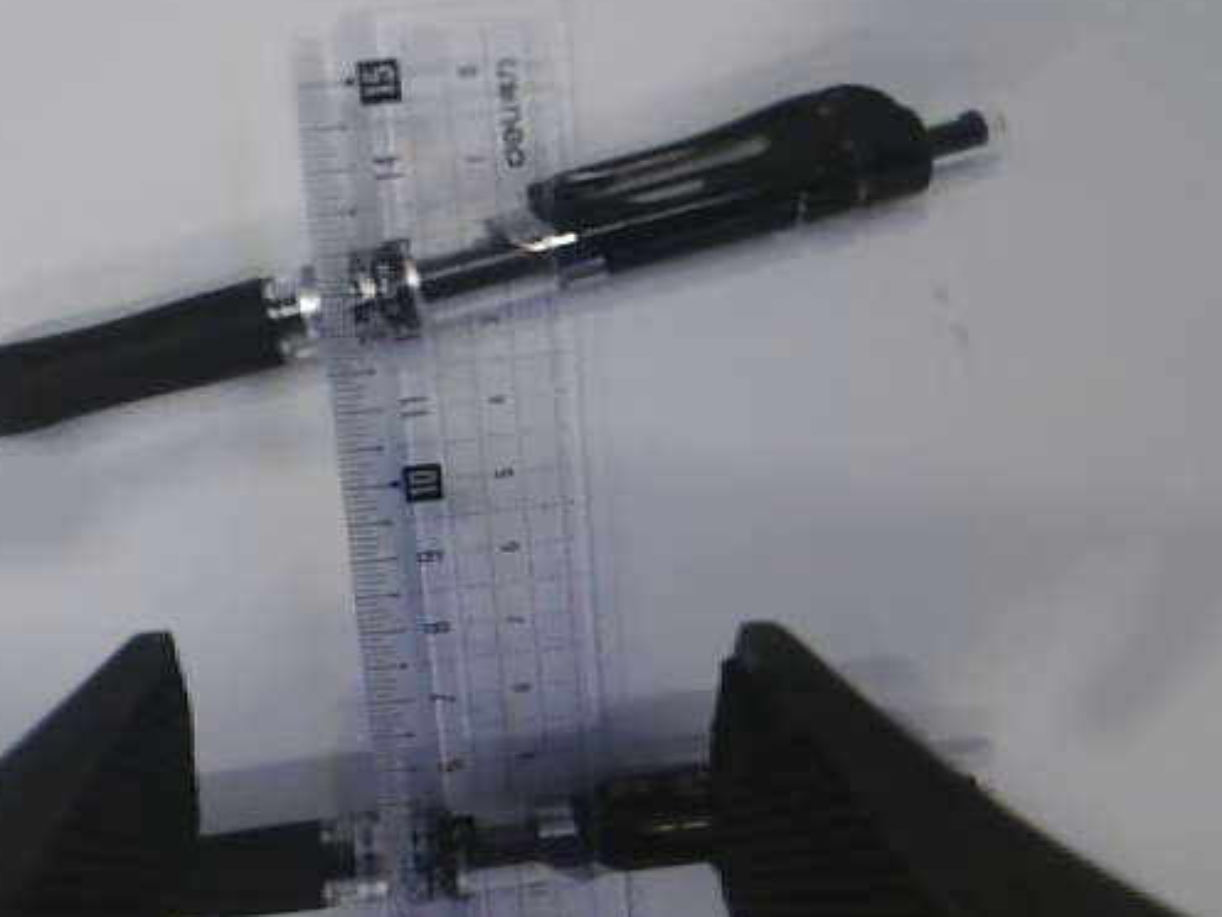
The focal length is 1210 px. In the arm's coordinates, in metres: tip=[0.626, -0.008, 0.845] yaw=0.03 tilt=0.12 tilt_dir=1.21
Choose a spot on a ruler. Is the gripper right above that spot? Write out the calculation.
Ruler: pixel (437, 112)
Going straight down, the gripper lands at: (426, 489)
Error right in the image ≈ 0.001 m
Error up in the image ≈ 0.050 m
Image right, in the arm's axes = (cos(yaw), sin(yaw)) = (cos(0.03), sin(0.03)) = (1.000, 0.030)
Image up, in the arm's axes = (-sin(yaw), cos(yaw)) = (-0.030, 1.000)
Move = error right × image right + error up × image up = 0.001 × (1.000, 0.030) + 0.050 × (-0.030, 1.000) = (-0.001, 0.050) m
Goal = tip + move = (0.626, -0.008) + (-0.001, 0.050) = (0.625, 0.042) m
Length of the move = √((-0.001)² + 0.050²) = 0.050 m
Lined up (within 0.02 m)? 0.050 ≥ 0.02, so no
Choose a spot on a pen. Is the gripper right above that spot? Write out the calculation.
Pen: pixel (836, 149)
Going straight down, the gripper lands at: (426, 489)
Error right in the image ≈ 0.051 m
Error up in the image ≈ 0.045 m
Image right, in the arm's axes = (cos(yaw), sin(yaw)) = (cos(0.03), sin(0.03)) = (1.000, 0.030)
Image up, in the arm's axes = (-sin(yaw), cos(yaw)) = (-0.030, 1.000)
Move = error right × image right + error up × image up = 0.051 × (1.000, 0.030) + 0.045 × (-0.030, 1.000) = (0.050, 0.047) m
Goal = tip + move = (0.626, -0.008) + (0.050, 0.047) = (0.676, 0.039) m
Length of the move = √(0.050² + 0.047²) = 0.069 m
Lined up (within 0.02 m)? 0.069 ≥ 0.02, so no
